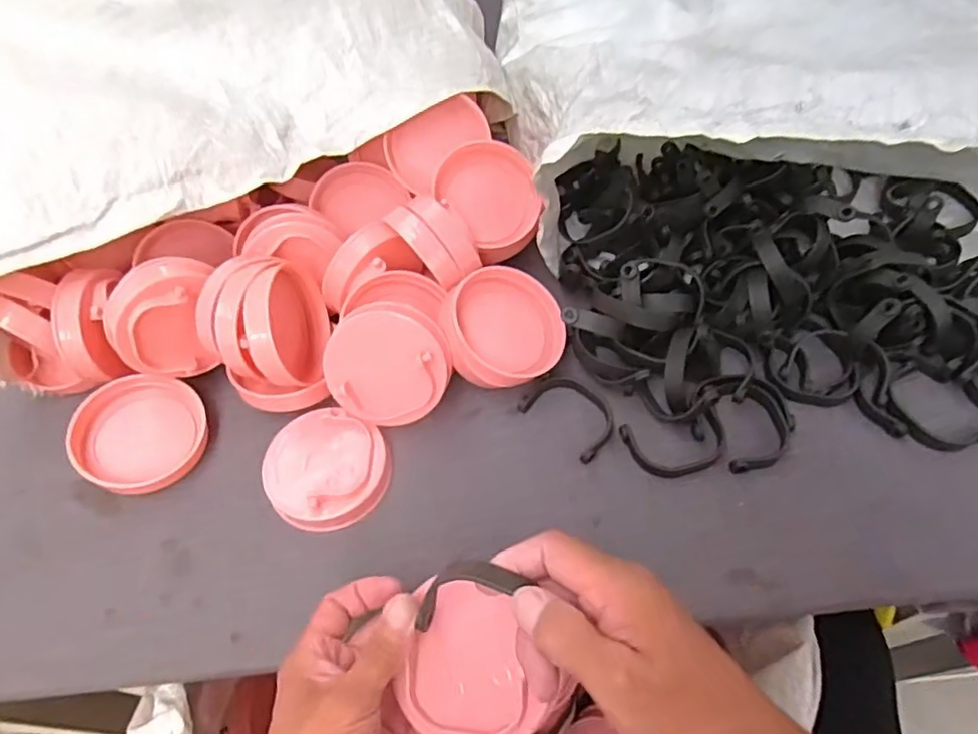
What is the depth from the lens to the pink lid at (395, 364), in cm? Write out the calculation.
Edges: (322, 367), (452, 367)
Actual span across the line of sight: about 10.0 cm
Span in pixels = 452 - 322 = 130 px
Focal length: about 630 px
Distance = focal length * actual span / span in pixels = 630 * 10.0 / 130 = 48.5 cm
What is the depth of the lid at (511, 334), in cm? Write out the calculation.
Edges: (441, 324), (565, 324)
Actual span across the line of sight: about 10.1 cm
Span in pixels = 565 - 441 = 124 px
Distance = focal length * actual span / span in pixels = 630 * 10.1 / 124 = 51.3 cm
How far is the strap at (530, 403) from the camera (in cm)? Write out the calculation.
Edges: (534, 384), (607, 443)
Actual span across the line of sight: about 7.6 cm
Span in pixels = sqrt((607 - 534)^2 + (443 - 384)^2) = 94 px
Distance = focal length * actual span / span in pixels = 630 * 7.6 / 94 = 50.9 cm
